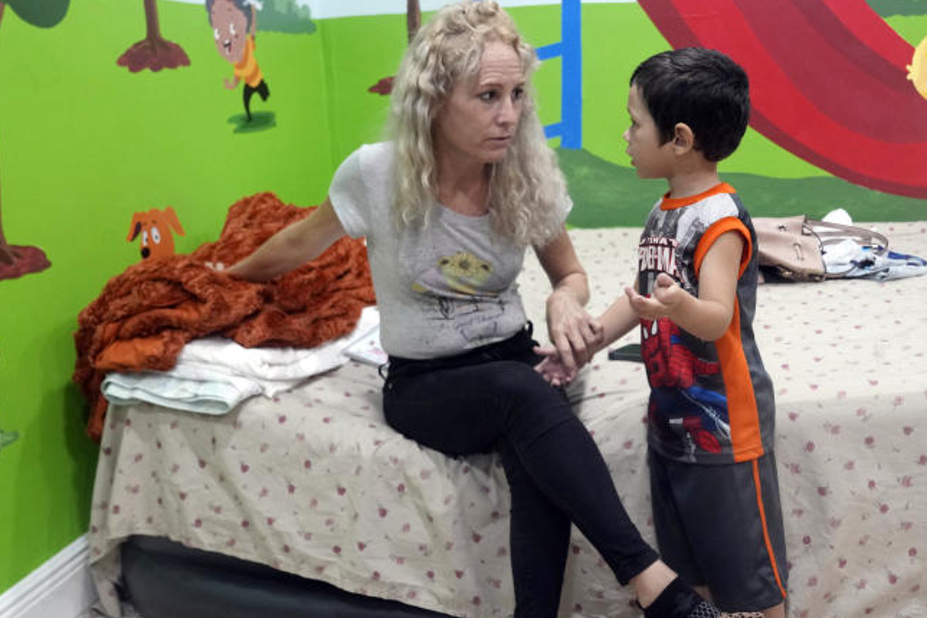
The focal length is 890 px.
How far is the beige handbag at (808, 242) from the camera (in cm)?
254.5
